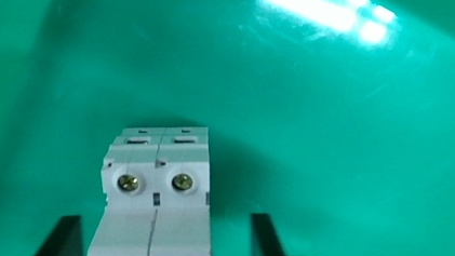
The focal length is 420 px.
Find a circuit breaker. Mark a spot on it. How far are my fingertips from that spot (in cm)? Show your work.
Where the fingertips would meet: pixel (165, 231), depth ≈ 16.4 cm
Circuit breaker: pixel (156, 233), depth ≈ 12.8 cm
Ahead = object depth - fingertip depth = 12.8 - 16.4 = -3.6 cm
Right of the fingertips ≈ 0.0 cm
Down from the fingertips ≈ -1.3 cm
Straight-line distance = √(ahead² + right² + down²) = √((-3.6)² + 0.0² + (-1.3)²) = 3.8 cm
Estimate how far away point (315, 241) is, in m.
0.186
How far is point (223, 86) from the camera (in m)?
0.172
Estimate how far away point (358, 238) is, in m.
0.185
